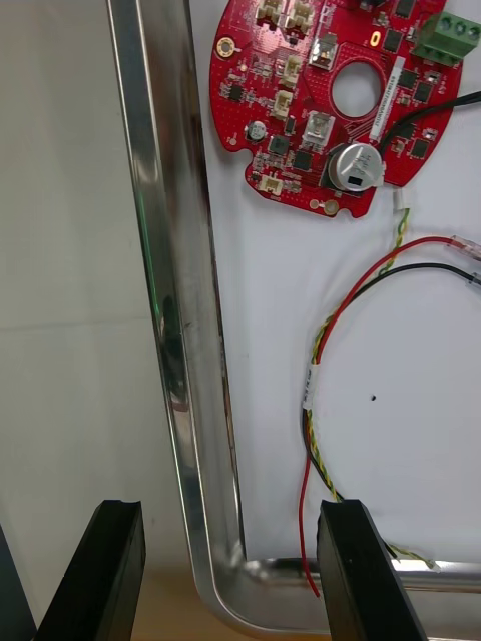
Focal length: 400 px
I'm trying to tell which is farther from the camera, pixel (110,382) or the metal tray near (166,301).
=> pixel (110,382)
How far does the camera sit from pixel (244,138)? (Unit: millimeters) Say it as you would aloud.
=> one hundred forty-eight millimetres
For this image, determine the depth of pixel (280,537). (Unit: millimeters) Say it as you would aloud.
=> two hundred thirteen millimetres
